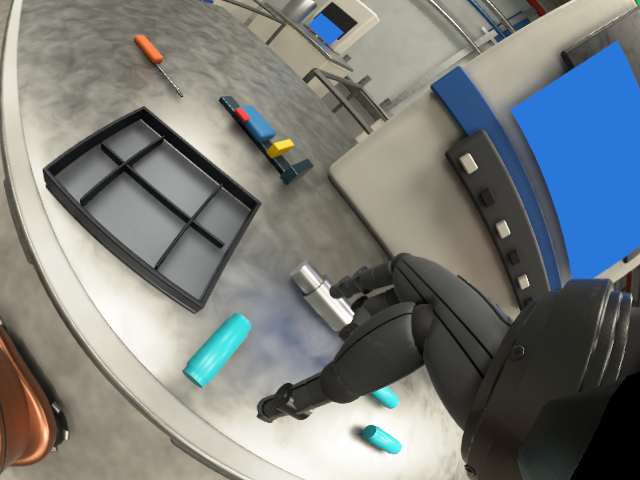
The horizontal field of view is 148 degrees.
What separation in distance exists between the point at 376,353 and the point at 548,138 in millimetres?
530

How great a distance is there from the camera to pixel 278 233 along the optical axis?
0.39 metres

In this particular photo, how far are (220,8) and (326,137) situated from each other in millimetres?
944

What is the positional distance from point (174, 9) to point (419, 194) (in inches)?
39.77

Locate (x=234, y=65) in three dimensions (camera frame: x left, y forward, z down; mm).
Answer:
(244, 555, -498)

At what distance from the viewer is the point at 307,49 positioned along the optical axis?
1778mm

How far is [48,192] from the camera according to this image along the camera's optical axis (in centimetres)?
15.1

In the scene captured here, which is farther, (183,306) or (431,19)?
(431,19)

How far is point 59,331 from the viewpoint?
51.2 cm

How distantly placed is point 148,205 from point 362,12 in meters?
2.81

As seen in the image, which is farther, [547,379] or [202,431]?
[202,431]

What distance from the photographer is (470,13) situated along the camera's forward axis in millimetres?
2451

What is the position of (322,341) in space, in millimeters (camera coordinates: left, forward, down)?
(-4, 350, 152)

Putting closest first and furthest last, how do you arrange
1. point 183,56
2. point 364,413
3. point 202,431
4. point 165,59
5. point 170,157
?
point 202,431 → point 170,157 → point 364,413 → point 165,59 → point 183,56

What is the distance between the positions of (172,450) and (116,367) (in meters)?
0.95

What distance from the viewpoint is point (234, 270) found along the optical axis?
0.997ft

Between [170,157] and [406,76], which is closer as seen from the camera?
[170,157]

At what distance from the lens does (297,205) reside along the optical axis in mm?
461

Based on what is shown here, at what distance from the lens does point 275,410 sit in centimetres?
9.6

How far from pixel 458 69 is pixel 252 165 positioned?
1.411 feet

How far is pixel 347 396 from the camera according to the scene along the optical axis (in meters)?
0.08

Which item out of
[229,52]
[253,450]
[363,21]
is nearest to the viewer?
[253,450]

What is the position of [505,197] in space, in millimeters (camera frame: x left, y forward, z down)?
(-372, 395, -85)
